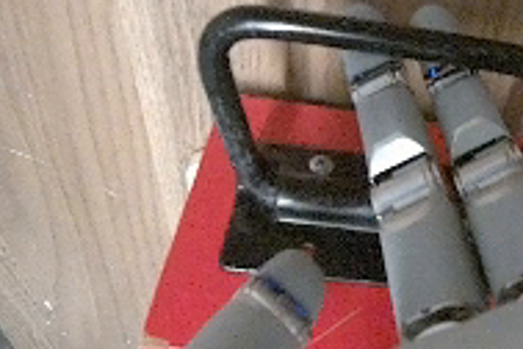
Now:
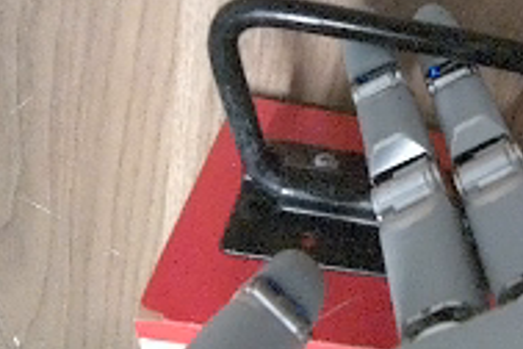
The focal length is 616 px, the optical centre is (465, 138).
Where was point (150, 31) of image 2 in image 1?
out of view
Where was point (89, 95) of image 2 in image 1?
[22, 6]
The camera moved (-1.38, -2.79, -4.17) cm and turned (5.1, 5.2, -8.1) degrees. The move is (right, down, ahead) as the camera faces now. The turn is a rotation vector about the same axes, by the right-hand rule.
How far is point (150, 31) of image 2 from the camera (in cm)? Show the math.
Same point in image 1: out of view, so can't triangulate
Estimated depth ~ 21.1 cm
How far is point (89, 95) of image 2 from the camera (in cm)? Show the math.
Same point in image 1: (22, 6)
Lens distortion: small, but non-square pixels can throw off triangulation
Estimated depth ~ 22.9 cm
